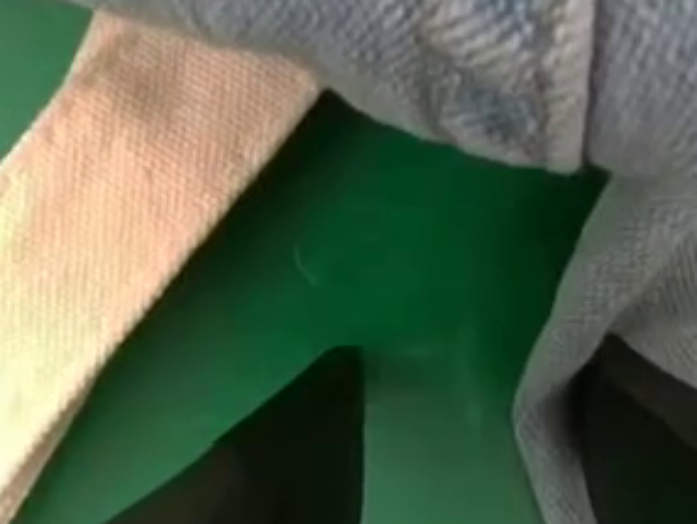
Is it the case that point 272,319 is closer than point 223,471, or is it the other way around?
point 223,471

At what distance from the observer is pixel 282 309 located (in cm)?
10.5

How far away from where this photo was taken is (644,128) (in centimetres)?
7.3

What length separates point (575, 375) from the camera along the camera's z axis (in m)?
0.098

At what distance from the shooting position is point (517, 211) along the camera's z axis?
0.326 ft

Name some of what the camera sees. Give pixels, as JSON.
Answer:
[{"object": "pale band", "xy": [23, 405]}]

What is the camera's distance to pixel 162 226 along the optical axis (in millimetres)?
97

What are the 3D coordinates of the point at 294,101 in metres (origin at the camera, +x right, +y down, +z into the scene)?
(-0.006, -0.019, 0.092)

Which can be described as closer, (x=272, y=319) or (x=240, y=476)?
(x=240, y=476)

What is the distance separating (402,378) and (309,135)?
34 millimetres

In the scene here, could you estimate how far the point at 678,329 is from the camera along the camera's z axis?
99mm

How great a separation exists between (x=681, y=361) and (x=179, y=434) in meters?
0.068

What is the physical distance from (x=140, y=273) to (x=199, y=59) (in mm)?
27

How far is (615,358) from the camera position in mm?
95

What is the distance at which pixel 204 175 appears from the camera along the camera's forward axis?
0.095 meters

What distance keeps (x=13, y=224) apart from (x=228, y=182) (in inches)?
1.11

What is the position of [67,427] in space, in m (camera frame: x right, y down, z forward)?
(-0.038, 0.022, 0.108)
